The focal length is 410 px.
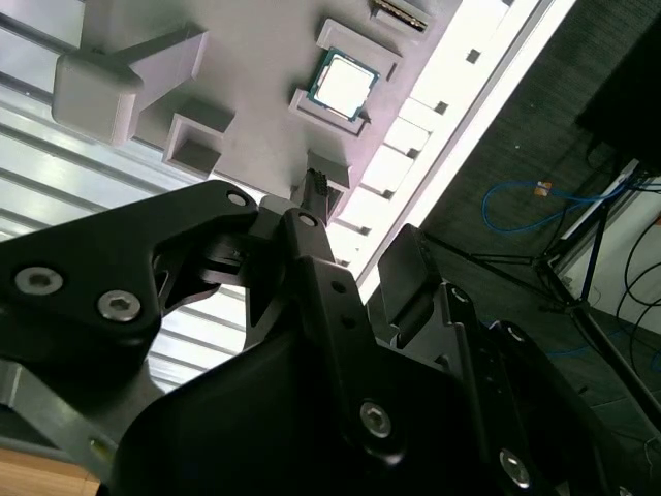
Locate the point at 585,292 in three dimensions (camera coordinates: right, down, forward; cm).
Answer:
(67.6, 12.7, 107.1)

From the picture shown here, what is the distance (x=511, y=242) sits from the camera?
4.600 ft

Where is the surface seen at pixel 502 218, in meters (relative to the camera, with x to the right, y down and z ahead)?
(0.574, -0.087, 1.353)

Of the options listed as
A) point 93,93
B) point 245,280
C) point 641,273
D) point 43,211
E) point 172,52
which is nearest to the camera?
point 245,280

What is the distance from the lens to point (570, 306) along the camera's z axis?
1068 mm

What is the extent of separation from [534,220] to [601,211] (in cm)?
26.2

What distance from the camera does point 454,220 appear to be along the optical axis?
1.35 metres

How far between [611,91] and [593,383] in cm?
132.6

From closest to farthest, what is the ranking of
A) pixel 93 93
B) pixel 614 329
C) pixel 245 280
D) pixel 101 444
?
pixel 101 444, pixel 245 280, pixel 93 93, pixel 614 329

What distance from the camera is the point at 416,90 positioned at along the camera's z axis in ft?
0.98

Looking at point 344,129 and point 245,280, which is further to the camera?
point 344,129

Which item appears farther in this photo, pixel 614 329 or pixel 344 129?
pixel 614 329

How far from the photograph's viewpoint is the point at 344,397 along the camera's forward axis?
68 millimetres

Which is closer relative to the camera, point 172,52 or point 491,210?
point 172,52

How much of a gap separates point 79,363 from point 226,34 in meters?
0.26

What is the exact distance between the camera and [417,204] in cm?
35.1

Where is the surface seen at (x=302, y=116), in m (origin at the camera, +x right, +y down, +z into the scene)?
(-0.019, -0.092, 0.292)

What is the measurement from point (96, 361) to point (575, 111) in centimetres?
137.9

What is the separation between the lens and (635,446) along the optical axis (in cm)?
210.2

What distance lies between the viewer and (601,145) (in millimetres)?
1215

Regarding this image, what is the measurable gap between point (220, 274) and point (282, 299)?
0.03m

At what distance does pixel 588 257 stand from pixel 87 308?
146.1 centimetres

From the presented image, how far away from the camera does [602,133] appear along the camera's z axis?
3.675ft
